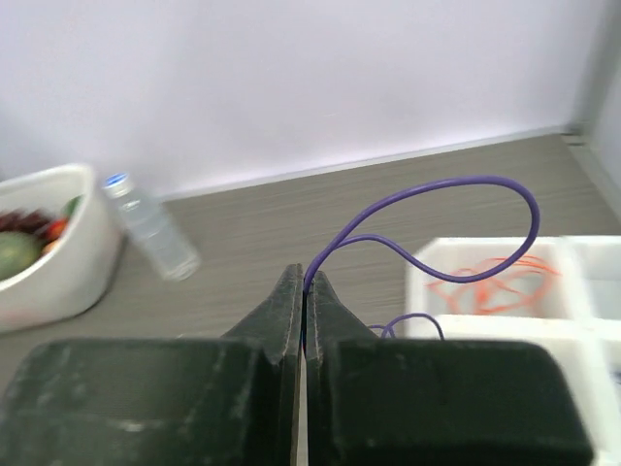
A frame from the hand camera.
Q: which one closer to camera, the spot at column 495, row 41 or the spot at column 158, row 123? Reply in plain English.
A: The spot at column 495, row 41, by the look of it.
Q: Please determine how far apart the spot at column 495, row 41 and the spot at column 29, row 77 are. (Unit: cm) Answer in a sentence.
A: I'd say 78.2cm.
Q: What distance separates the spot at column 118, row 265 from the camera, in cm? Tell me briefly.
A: About 71.9cm from the camera.
